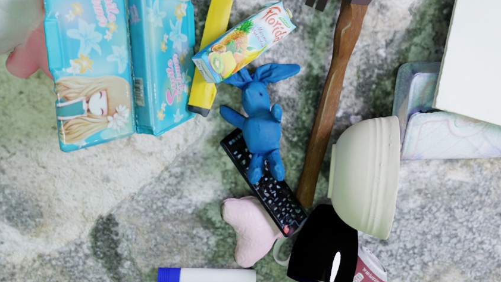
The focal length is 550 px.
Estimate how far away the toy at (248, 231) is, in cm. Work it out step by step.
Endpoints: (229, 198), (250, 266)
Actual size ~ 9.5 cm
Size in the image = sqrt((250 - 229)**2 + (266 - 198)**2) = 71 px
Depth = focal length * actual size / size in the image = 550 * 9.5 / 71 = 73.6 cm
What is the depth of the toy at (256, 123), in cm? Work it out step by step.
Endpoints: (270, 63), (251, 184)
Actual size ~ 14.7 cm
Size in the image = sqrt((270 - 251)**2 + (184 - 63)**2) = 122 px
Depth = focal length * actual size / size in the image = 550 * 14.7 / 122 = 66.3 cm
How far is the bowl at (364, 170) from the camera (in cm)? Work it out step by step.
Endpoints: (389, 116), (379, 238)
Actual size ~ 15.1 cm
Size in the image = sqrt((389 - 379)**2 + (238 - 116)**2) = 122 px
Depth = focal length * actual size / size in the image = 550 * 15.1 / 122 = 68.1 cm
